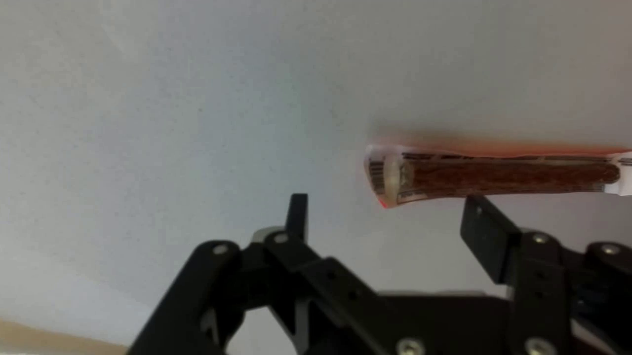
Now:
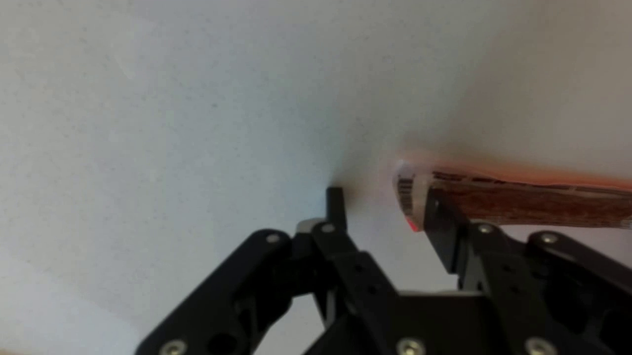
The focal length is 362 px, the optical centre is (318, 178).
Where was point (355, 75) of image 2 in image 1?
[320, 74]
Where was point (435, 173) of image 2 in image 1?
[404, 154]
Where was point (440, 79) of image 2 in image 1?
[400, 71]
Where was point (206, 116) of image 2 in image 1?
[192, 122]
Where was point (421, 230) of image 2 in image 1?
[394, 205]
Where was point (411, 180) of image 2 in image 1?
[381, 162]
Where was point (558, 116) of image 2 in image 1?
[517, 93]
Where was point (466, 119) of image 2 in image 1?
[428, 104]
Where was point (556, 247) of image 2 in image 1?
on the gripper
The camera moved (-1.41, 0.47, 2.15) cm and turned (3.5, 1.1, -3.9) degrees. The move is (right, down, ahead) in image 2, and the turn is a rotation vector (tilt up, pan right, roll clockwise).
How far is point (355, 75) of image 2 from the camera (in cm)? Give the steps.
Match in image 1: (320, 74)
Lens distortion: small
With the camera's turn undone = (320, 74) rotated by (-3.5, -1.1, 3.9) degrees = (319, 98)
Parallax in x = 319 − 355 = -36 px
Pixels from centre = 319 − 318 = 1 px
Depth = (focal length × move right − pixels from centre × move ahead) / parallax = (362 × (-1.41) − 1 × 2.15) / (-36) = (-510.42 − 2.15) / (-36) = -512.57 / (-36) = 14.2 cm
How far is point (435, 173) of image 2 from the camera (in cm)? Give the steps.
Match in image 1: (404, 154)
Lens distortion: small
With the camera's turn undone = (404, 154) rotated by (-3.5, -1.1, 3.9) degrees = (397, 182)
Parallax in x = 397 − 435 = -38 px
Pixels from centre = 397 − 318 = 79 px
Depth = (focal length × move right − pixels from centre × move ahead) / parallax = (362 × (-1.41) − 79 × 2.15) / (-38) = (-510.42 − 169.85) / (-38) = -680.27 / (-38) = 17.9 cm
